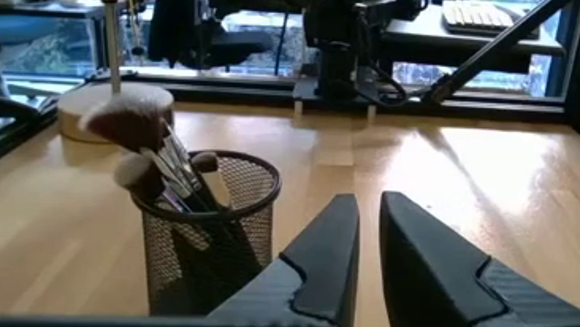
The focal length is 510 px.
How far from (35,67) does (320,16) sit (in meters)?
3.292

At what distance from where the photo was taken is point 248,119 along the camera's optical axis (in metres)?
0.721

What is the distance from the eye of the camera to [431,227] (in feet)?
0.275

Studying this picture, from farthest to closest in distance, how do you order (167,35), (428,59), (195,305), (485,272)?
(167,35)
(428,59)
(195,305)
(485,272)

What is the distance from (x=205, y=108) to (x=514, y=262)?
485 millimetres

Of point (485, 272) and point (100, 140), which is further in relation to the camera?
point (100, 140)

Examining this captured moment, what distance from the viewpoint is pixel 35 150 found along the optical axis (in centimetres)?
60.7

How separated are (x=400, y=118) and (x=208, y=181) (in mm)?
458

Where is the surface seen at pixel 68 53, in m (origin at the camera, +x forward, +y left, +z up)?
(3.386, 1.435, 0.721)

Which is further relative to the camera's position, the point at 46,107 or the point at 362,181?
the point at 46,107

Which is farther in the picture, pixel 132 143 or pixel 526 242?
pixel 526 242

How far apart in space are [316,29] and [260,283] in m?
0.678

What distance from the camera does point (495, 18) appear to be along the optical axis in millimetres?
1066

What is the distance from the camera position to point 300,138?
0.658m

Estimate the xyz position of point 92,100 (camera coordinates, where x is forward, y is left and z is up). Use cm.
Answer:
(66.4, 24.9, 8.0)

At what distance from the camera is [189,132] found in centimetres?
67.1

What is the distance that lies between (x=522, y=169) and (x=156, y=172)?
461 millimetres

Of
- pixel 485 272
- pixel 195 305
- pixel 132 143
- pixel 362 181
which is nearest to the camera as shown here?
pixel 485 272

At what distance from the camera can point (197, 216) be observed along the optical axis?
0.941ft

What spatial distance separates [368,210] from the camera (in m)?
0.503

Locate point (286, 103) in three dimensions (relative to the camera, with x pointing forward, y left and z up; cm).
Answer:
(77.8, 0.5, 9.1)

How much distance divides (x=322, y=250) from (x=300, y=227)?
1.305 ft

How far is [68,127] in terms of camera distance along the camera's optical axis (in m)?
0.635
